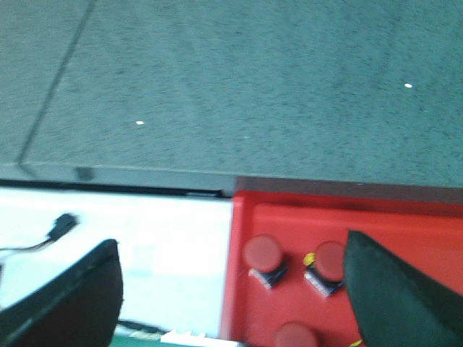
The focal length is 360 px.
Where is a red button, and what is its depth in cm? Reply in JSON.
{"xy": [262, 252], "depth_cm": 34.9}
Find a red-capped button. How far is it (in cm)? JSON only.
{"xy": [293, 334], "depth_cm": 31.1}
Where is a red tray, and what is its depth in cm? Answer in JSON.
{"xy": [423, 233], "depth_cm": 41.2}
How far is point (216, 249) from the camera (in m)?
0.437
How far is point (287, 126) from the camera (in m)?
0.398
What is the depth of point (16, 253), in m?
0.467
